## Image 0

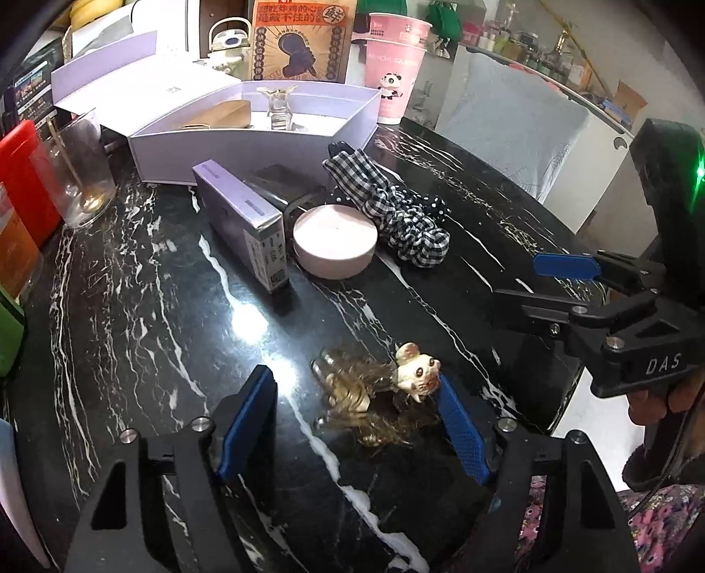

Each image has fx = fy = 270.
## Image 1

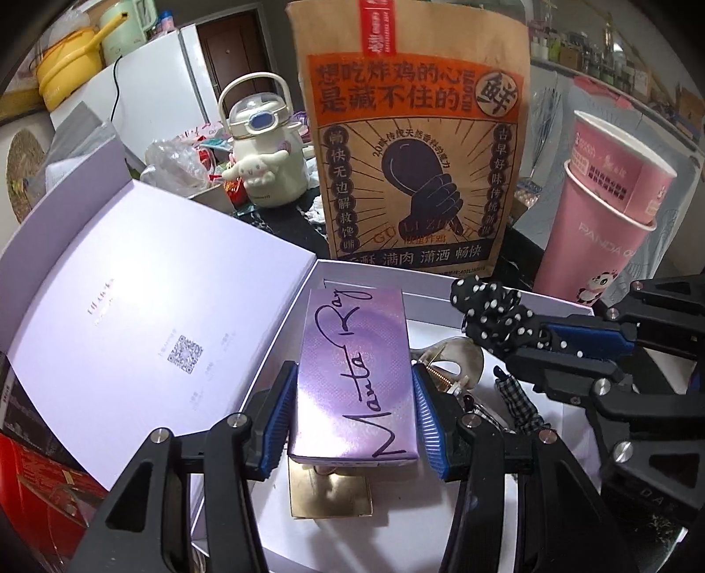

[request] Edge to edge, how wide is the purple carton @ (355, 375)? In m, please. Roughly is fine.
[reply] 0.05
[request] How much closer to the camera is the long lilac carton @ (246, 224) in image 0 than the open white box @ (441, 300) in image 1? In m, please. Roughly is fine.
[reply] 0.08
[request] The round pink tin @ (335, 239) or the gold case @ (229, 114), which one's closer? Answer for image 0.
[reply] round pink tin
